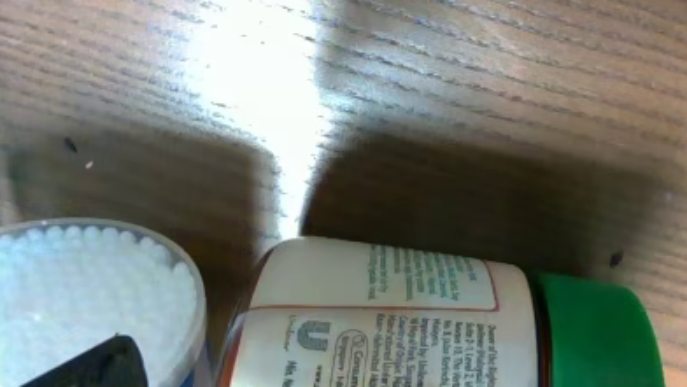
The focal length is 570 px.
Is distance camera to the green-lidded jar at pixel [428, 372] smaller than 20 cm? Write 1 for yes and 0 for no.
1
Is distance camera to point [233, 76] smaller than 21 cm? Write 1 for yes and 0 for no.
1
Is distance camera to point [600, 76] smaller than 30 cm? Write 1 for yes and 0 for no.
1
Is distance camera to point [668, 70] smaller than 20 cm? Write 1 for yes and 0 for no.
1
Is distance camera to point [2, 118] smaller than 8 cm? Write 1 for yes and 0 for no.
0
